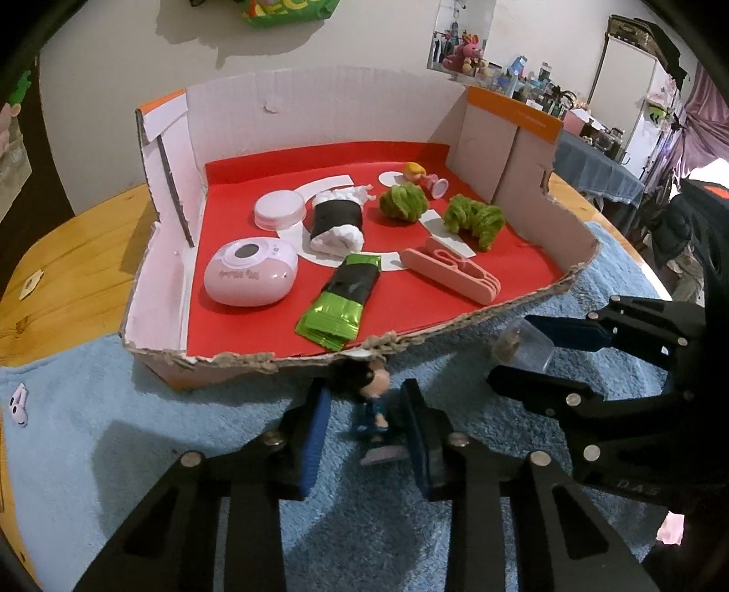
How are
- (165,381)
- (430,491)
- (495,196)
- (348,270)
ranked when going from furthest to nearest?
(495,196) → (348,270) → (165,381) → (430,491)

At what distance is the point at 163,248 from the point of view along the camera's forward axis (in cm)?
12.3

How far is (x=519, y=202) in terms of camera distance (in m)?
0.208

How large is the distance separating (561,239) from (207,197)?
302mm

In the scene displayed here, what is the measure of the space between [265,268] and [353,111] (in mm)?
191

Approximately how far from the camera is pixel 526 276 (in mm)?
172

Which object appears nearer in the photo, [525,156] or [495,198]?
[525,156]

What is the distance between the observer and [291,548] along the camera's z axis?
8.2 centimetres

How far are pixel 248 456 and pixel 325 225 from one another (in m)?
0.137

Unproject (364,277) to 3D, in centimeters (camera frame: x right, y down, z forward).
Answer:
(0.0, -2.0, 14.1)

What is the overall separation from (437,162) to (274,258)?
238 mm

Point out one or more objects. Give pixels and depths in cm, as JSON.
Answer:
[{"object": "blue towel", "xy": [137, 431], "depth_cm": 9.7}]

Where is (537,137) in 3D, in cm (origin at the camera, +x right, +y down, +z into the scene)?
(14.1, -14.6, 16.1)

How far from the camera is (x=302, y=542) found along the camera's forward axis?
0.277 ft

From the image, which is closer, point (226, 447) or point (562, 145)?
point (226, 447)

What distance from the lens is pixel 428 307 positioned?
152mm

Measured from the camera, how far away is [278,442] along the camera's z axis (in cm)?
7.8

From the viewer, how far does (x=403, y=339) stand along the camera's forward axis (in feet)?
0.318
